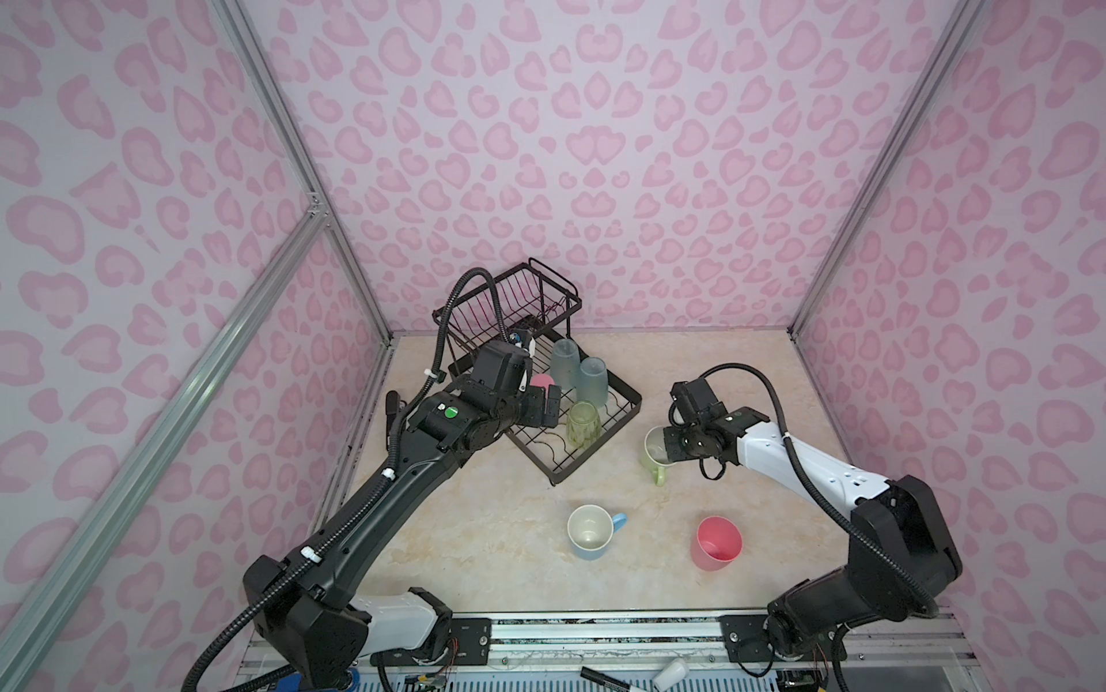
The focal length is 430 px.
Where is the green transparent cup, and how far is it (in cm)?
(584, 423), 91.7 cm
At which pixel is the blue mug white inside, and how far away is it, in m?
(590, 529), 0.860 m
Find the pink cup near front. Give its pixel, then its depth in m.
(717, 542), 0.848 m
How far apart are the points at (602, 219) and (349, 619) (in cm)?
88.1
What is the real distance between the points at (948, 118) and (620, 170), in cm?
58.8
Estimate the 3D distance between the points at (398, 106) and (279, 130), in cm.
22.6
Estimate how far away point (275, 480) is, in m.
0.829
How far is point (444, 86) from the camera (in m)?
0.809
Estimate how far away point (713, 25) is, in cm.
74.5
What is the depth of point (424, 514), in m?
0.897
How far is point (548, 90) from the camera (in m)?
0.813
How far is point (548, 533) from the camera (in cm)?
87.1
